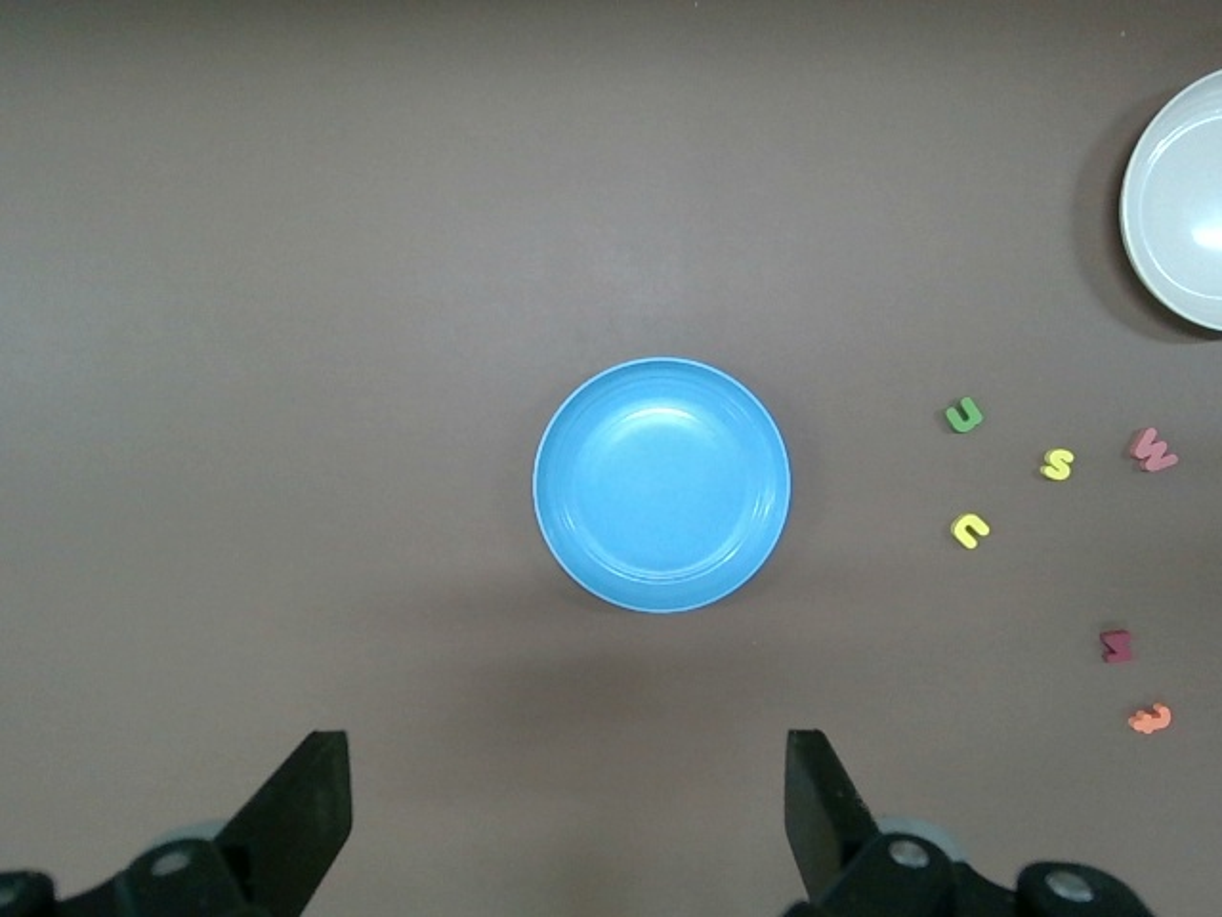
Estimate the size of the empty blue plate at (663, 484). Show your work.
True span ≈ 19.7 cm
Opposite edges: (533, 485), (791, 485)
Span in the image = 791 - 533 = 258 px
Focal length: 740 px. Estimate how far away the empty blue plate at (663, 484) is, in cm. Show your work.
Depth = focal length × true span / span in the image = 740 × 19.7 / 258 = 56.5 cm
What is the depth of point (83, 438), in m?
0.594
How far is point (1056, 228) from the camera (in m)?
0.576
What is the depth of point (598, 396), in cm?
57.5
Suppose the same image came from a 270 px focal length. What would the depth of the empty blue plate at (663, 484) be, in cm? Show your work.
Depth = focal length × true span / span in the image = 270 × 19.7 / 258 = 20.6 cm
